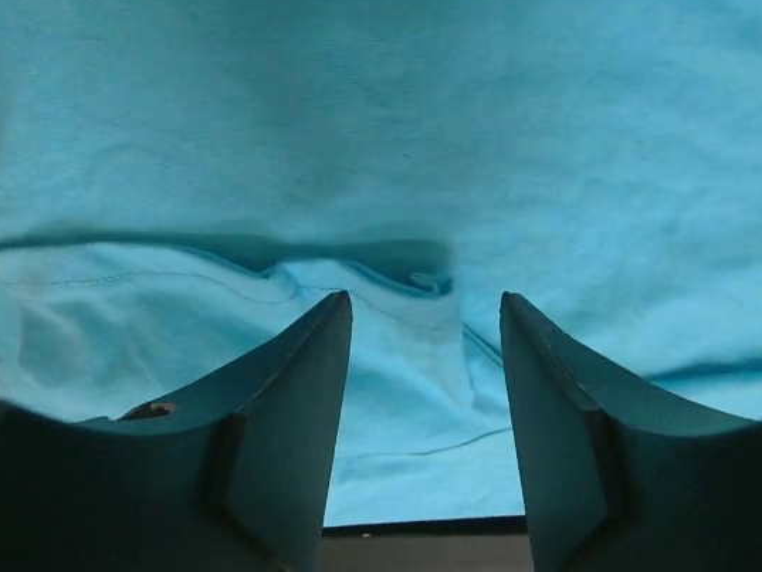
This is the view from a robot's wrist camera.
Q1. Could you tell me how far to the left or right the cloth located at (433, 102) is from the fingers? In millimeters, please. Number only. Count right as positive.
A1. +5

